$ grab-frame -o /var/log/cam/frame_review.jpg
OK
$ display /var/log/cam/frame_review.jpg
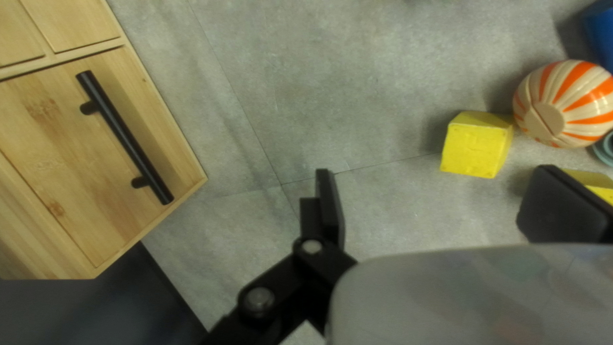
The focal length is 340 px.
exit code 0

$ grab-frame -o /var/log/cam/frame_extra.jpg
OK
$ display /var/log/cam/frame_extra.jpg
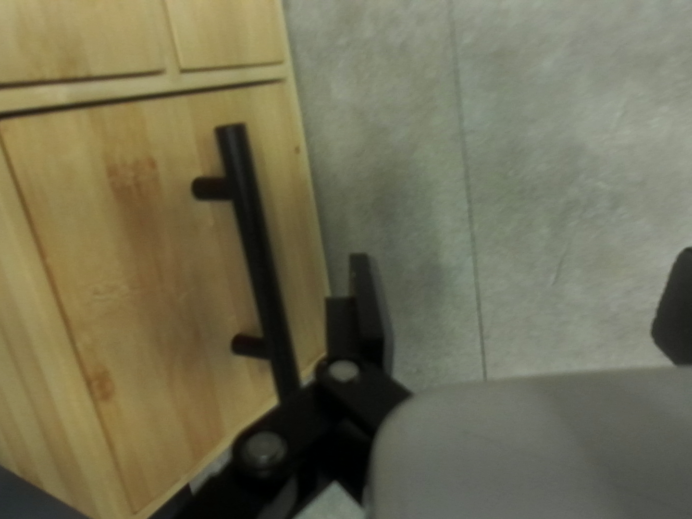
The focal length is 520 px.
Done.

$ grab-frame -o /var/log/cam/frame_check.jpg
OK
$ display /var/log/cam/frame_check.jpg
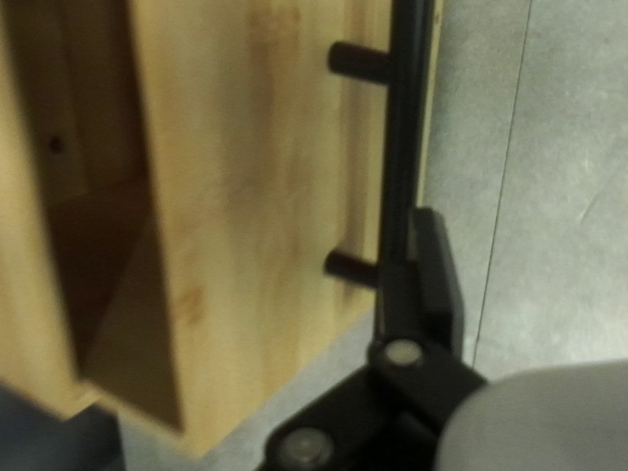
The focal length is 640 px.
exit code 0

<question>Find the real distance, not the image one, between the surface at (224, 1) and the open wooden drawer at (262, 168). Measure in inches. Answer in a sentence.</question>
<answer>I'd say 2.0 inches.</answer>
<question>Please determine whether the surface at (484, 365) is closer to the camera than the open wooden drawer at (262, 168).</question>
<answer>No.</answer>
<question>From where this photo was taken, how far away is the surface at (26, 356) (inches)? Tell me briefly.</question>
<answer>Close to 8.9 inches.</answer>
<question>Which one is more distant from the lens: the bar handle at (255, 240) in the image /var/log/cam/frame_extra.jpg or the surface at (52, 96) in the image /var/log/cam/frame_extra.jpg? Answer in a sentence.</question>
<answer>My answer is the bar handle at (255, 240) in the image /var/log/cam/frame_extra.jpg.</answer>
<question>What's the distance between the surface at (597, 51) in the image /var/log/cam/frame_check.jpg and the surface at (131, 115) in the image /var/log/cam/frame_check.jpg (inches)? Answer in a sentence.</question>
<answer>I'd say 9.1 inches.</answer>
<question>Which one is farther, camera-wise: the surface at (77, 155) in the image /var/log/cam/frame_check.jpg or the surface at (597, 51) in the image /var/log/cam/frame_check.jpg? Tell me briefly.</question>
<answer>The surface at (77, 155) in the image /var/log/cam/frame_check.jpg, by depth.</answer>
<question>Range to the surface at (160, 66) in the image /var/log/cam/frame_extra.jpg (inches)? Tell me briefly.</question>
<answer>About 7.7 inches from the camera.</answer>
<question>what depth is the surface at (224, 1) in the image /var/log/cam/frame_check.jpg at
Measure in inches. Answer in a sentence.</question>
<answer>The depth is 6.3 inches.</answer>
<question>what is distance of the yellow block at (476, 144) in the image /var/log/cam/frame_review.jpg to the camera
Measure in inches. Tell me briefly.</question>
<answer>9.5 inches from the camera.</answer>
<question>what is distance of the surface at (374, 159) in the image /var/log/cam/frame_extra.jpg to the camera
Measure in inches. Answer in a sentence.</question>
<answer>Its depth is about 10.5 inches.</answer>
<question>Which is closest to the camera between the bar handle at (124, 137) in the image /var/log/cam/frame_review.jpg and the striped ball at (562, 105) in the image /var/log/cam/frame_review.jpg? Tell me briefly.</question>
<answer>Closer: the striped ball</answer>
